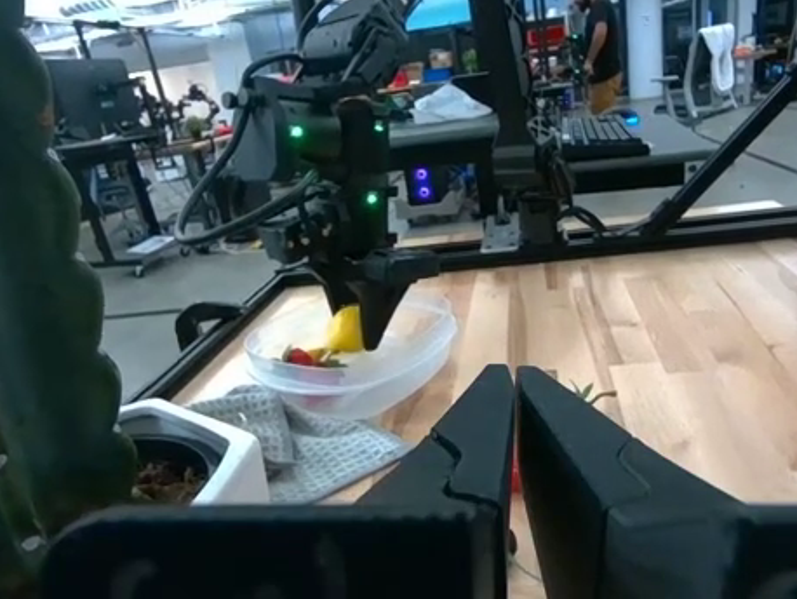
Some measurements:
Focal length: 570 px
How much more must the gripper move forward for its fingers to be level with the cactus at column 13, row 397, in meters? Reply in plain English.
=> The fingertips would come level with the cactus at column 13, row 397 after a forward move of 0.032 m.
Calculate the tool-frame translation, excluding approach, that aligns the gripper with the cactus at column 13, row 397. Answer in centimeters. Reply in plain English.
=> In the gripper's own frame, pointing the fingers straight at the cactus at column 13, row 397 calls for a shift of 12.8 cm to the left and 2.1 cm down.
